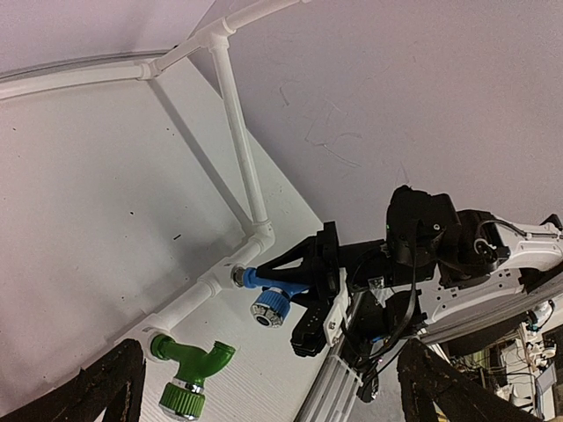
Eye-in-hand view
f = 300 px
The green faucet at x=182, y=400 sits seven inches from the gripper's fingertips.
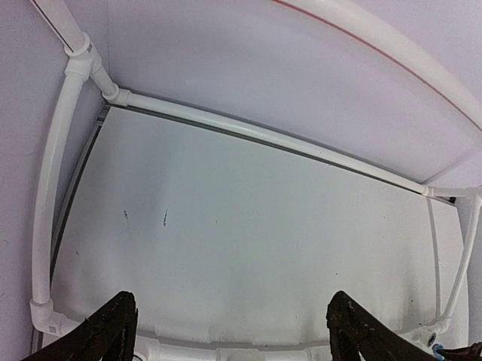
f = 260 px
The pipe at x=206, y=118 sits seventeen inches from the gripper's fingertips.
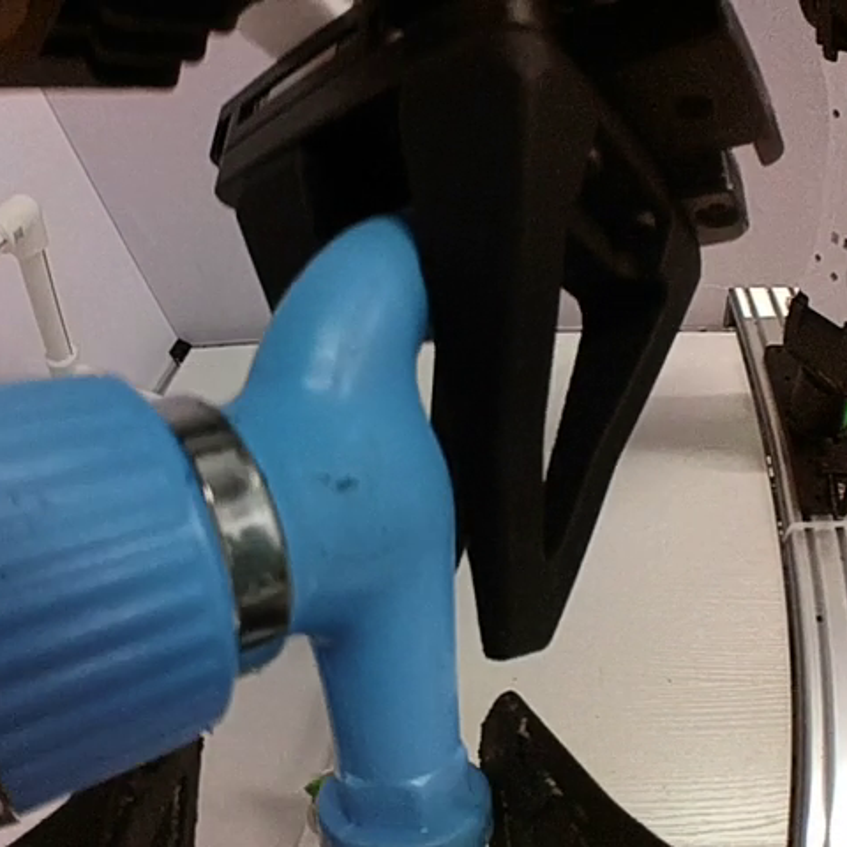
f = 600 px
The blue faucet at x=101, y=657 sits three inches from the gripper's fingertips.
